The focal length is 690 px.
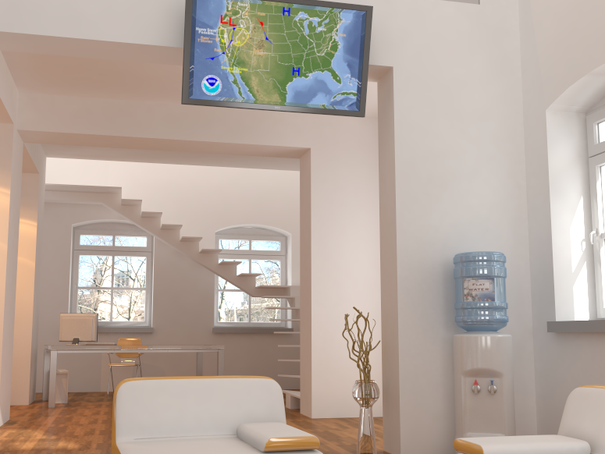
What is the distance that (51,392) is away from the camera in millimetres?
8272

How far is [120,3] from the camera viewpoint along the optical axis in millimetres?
5041

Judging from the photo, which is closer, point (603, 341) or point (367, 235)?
point (603, 341)

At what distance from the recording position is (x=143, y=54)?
17.2 feet

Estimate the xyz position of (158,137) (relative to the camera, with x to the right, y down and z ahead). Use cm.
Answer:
(-155, -96, 744)

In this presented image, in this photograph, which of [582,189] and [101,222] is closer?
[582,189]

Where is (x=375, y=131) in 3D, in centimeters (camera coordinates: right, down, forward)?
(85, -111, 810)

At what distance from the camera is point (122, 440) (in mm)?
3407

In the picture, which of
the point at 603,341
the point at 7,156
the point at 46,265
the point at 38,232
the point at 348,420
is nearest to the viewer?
the point at 603,341

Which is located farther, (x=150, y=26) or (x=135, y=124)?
(x=135, y=124)

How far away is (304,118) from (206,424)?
4.90 metres

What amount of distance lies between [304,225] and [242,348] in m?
3.93

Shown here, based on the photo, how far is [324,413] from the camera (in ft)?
24.4

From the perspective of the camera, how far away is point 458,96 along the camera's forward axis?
5.63m

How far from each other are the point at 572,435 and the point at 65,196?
8.60 meters

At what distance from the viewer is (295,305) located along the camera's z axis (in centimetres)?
1014

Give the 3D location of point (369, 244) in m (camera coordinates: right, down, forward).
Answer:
(0.76, 0.20, 7.87)

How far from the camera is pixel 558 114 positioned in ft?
18.0

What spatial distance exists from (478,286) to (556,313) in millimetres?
710

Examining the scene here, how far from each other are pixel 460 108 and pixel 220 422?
3284 mm

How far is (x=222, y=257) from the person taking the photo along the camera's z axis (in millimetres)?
11729

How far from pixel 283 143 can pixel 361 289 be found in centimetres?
185

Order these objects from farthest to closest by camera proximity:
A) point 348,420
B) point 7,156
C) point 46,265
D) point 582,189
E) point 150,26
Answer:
point 46,265 → point 348,420 → point 7,156 → point 582,189 → point 150,26
